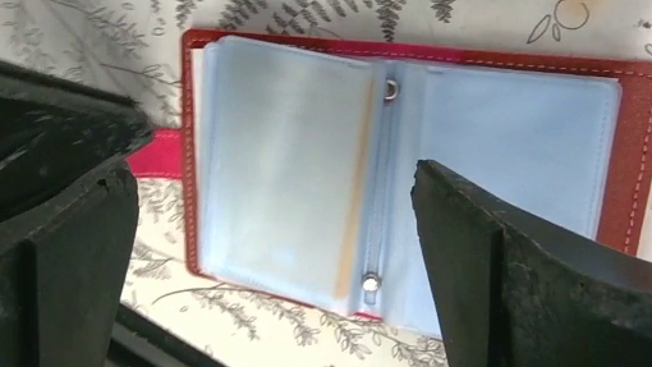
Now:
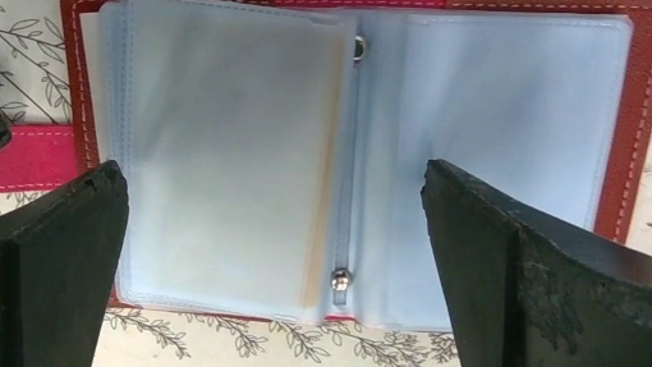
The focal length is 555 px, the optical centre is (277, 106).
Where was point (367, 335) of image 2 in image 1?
[402, 339]
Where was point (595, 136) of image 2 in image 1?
[590, 171]
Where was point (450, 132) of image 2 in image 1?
[458, 160]
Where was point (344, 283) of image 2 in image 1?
[374, 284]
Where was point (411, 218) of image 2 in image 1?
hidden
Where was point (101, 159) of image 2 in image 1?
[197, 168]
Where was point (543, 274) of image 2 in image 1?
on the gripper
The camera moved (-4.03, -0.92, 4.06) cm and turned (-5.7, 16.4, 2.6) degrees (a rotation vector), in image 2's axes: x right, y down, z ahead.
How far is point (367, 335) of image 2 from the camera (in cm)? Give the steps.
In image 1: (402, 339)
Lens distortion: small
Corrected for the turn = (402, 339) rotated by (5.7, -16.4, -2.6) degrees = (248, 269)
Parallax in x = 248 - 367 = -119 px
Pixels from centre = 248 - 277 = -29 px
Depth = (focal length * move right - pixels from centre * move ahead) / parallax = (555 * (-4.03) - (-29) * 4.06) / (-119) = (-2236.65 - (-117.74)) / (-119) = -2118.91 / (-119) = 17.8 cm
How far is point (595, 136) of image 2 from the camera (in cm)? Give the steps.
In image 1: (590, 171)
Lens distortion: small
Corrected for the turn = (590, 171) rotated by (5.7, -16.4, -2.6) degrees = (405, 102)
Parallax in x = 405 - 595 = -190 px
Pixels from centre = 405 - 277 = 128 px
Depth = (focal length * move right - pixels from centre * move ahead) / parallax = (555 * (-4.03) - 128 * 4.06) / (-190) = (-2236.65 - 519.68) / (-190) = -2756.33 / (-190) = 14.5 cm
